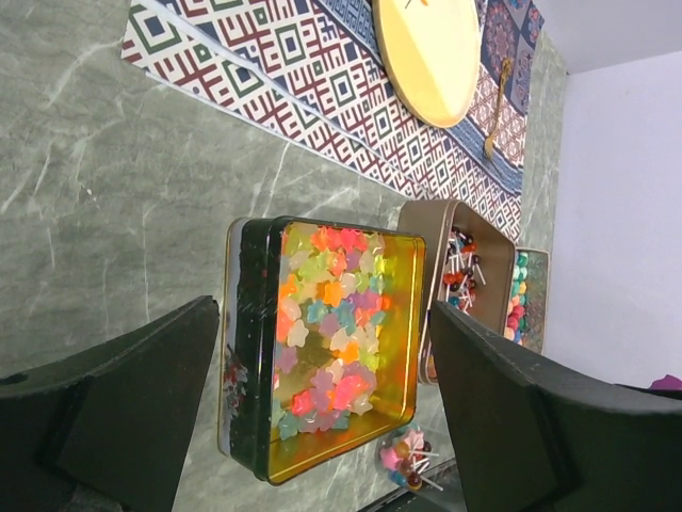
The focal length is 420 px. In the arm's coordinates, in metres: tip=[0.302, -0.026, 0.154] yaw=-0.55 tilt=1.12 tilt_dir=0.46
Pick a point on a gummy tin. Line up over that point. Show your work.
Gummy tin: at (249, 440)
Where the gripper would land: (150, 284)
Error right in the picture ≈ 0.047 m
Error up in the picture ≈ -0.098 m
Picture right, in the arm's axes = (cos(yaw), sin(yaw)) = (cos(-0.55), sin(-0.55)) = (0.853, -0.523)
Picture up, in the arm's axes = (-sin(yaw), cos(yaw)) = (0.523, 0.853)
Move = error right × picture right + error up × picture up = 0.047 × (0.853, -0.523) + (-0.098) × (0.523, 0.853) = (-0.011, -0.108) m
New position = tip + move = (0.302, -0.026) + (-0.011, -0.108) = (0.291, -0.134) m
Distance to move = √((-0.011)² + (-0.108)²) = 0.109 m
Lined up before moving (within 0.02 m)? 0.109 ≥ 0.02, so no
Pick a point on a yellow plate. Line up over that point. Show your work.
Yellow plate: at (429, 43)
Where the gripper would land: (150, 284)
Error right in the picture ≈ 0.285 m
Error up in the picture ≈ 0.246 m
Picture right, in the arm's axes = (cos(yaw), sin(yaw)) = (cos(-0.55), sin(-0.55)) = (0.853, -0.523)
Picture up, in the arm's axes = (-sin(yaw), cos(yaw)) = (0.523, 0.853)
Move = error right × picture right + error up × picture up = 0.285 × (0.853, -0.523) + 0.246 × (0.523, 0.853) = (0.372, 0.061) m
New position = tip + move = (0.302, -0.026) + (0.372, 0.061) = (0.674, 0.035) m
Distance to move = √(0.372² + 0.061²) = 0.377 m
Lined up before moving (within 0.02 m)? 0.377 ≥ 0.02, so no
